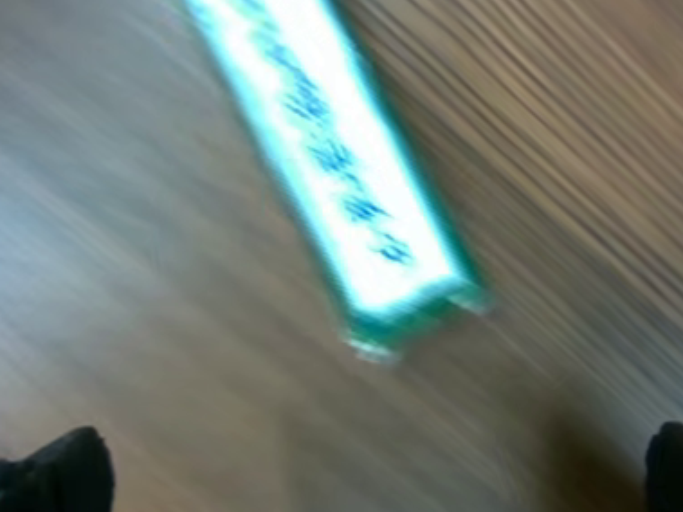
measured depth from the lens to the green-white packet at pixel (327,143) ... 4.9 inches
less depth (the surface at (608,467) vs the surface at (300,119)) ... The surface at (300,119)
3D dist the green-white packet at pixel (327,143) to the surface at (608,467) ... 4.6 inches
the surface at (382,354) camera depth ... 6.3 inches
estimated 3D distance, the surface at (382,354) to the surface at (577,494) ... 2.7 inches
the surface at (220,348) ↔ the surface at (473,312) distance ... 2.8 inches
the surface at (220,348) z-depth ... 6.5 inches
